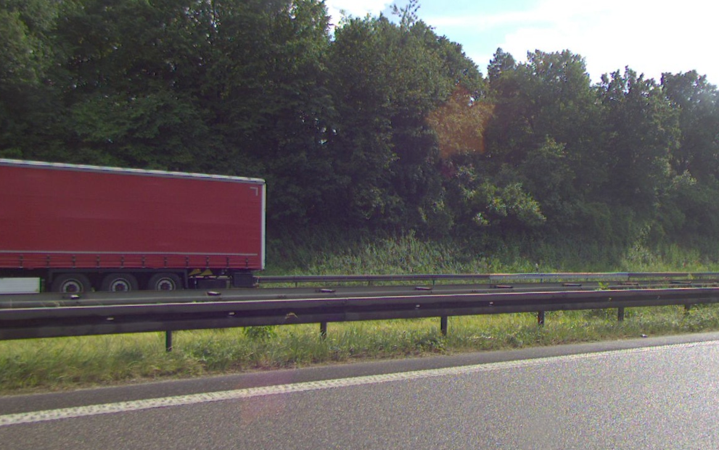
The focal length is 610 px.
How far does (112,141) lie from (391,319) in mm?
27041

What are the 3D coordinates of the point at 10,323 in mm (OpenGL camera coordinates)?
(-3517, -960, -6298)

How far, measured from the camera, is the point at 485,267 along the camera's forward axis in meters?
39.1

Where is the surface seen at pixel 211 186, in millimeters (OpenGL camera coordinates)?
(-4837, 1217, -20193)

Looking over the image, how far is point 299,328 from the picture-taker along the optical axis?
8.97 m

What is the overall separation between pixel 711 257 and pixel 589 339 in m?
49.6

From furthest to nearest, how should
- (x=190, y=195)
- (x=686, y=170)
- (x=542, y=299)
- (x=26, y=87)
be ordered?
(x=686, y=170) > (x=26, y=87) > (x=190, y=195) > (x=542, y=299)

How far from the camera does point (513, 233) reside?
147ft

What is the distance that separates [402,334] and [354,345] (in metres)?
0.95

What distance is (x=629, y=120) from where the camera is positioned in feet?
169

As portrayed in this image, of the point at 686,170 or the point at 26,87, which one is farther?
the point at 686,170

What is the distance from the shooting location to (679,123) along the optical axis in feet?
200

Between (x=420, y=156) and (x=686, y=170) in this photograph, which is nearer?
(x=420, y=156)

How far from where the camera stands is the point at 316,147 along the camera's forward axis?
119 feet

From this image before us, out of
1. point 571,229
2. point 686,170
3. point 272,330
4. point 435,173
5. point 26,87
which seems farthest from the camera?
point 686,170

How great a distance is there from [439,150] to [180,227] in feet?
99.4

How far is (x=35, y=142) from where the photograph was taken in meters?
31.7

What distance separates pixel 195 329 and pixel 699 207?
198 ft

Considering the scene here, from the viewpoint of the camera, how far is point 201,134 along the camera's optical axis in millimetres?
35734

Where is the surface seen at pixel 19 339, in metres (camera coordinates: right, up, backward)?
(-4.19, -1.36, -7.69)

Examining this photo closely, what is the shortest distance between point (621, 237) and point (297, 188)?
3792cm

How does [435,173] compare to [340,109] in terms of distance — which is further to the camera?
[435,173]

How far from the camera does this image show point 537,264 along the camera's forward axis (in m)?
41.0
